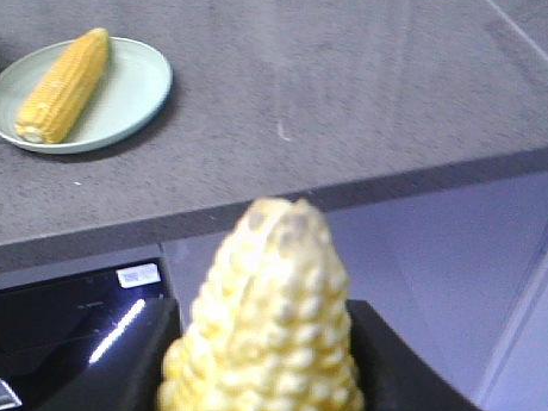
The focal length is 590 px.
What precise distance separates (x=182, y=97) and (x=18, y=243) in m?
0.227

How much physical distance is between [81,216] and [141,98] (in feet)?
0.519

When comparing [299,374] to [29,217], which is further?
[29,217]

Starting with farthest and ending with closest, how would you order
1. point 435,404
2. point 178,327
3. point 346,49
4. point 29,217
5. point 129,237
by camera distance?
point 346,49
point 129,237
point 29,217
point 178,327
point 435,404

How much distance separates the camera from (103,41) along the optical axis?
0.628m

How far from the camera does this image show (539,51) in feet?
2.184

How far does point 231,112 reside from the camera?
1.993ft

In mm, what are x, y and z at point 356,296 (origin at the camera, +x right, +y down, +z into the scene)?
(87, 95, 623)

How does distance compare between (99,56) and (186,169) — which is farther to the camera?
(99,56)

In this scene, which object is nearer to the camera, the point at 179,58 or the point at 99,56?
the point at 99,56

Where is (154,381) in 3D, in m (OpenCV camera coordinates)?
(-0.019, 0.028, 0.093)

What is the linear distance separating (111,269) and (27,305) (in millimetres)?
98

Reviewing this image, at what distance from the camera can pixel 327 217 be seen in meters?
0.674

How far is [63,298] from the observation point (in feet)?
2.084

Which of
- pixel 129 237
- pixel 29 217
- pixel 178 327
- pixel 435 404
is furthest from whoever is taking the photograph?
pixel 129 237

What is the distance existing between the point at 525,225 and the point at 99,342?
0.497m

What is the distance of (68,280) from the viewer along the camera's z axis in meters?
0.621

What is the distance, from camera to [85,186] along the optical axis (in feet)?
1.759

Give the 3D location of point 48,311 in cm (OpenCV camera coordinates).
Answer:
(-24.9, 11.7, 64.7)

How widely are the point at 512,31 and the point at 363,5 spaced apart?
18.2 centimetres

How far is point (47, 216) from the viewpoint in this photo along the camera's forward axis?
20.75 inches

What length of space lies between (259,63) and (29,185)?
29.3 centimetres

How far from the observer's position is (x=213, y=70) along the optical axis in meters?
0.676
